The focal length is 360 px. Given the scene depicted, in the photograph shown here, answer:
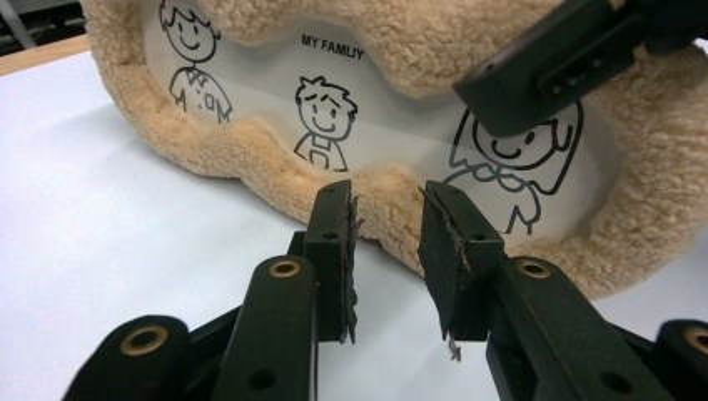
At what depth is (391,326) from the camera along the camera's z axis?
0.161 metres

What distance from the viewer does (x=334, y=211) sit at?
89mm

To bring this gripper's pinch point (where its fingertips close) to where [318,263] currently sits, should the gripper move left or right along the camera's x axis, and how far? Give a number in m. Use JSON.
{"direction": "left", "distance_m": 0.018}

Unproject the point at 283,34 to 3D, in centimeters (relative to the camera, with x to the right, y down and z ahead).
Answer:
(-3.0, -7.3, 15.8)

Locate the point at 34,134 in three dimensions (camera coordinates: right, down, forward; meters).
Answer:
(-0.219, -0.045, 0.247)

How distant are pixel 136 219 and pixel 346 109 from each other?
0.133 m

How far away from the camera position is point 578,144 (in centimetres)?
13.0

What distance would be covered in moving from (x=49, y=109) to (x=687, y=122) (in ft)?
1.191

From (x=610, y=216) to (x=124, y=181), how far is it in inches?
9.76

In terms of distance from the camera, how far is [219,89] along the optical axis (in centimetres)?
19.8

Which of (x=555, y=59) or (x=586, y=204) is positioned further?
(x=586, y=204)

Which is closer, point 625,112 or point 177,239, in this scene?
point 625,112

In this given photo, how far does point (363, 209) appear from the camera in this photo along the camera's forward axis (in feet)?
0.554

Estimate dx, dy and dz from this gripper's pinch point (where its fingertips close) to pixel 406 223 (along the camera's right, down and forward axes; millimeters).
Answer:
(13, 4, 47)

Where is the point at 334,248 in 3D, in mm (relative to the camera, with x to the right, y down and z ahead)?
(-4, 10, 75)

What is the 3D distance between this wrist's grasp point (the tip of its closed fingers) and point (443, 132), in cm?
5.9

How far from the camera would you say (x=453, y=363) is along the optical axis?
0.152 m

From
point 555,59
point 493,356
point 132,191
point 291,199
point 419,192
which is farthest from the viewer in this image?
point 132,191

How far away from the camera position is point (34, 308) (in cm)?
16.4

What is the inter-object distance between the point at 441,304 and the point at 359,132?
0.328 ft

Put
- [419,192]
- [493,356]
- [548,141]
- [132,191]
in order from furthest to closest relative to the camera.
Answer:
[132,191] → [419,192] → [548,141] → [493,356]

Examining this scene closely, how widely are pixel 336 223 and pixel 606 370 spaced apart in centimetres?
5.4

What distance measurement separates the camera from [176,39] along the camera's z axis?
19.8cm

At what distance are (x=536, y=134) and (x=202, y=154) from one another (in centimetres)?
16.8

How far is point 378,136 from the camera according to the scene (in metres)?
0.165

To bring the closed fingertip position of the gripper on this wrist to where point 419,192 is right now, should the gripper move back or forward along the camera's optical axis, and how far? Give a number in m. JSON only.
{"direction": "forward", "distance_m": 0.051}

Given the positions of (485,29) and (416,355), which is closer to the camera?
(485,29)
